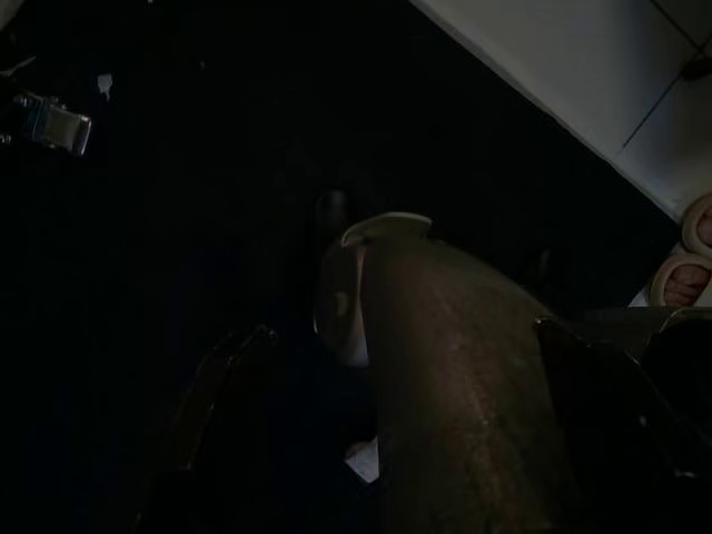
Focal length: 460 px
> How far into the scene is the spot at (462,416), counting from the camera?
Somewhere near 0.113 m.
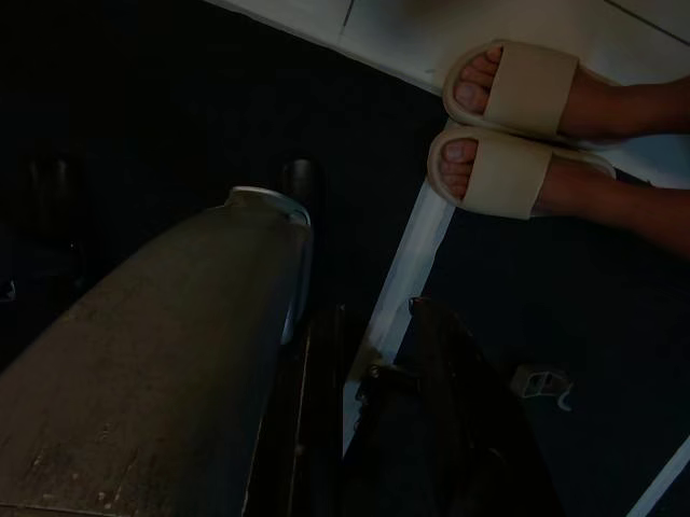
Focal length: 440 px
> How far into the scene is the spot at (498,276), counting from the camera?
Somewhere near 0.702 m.
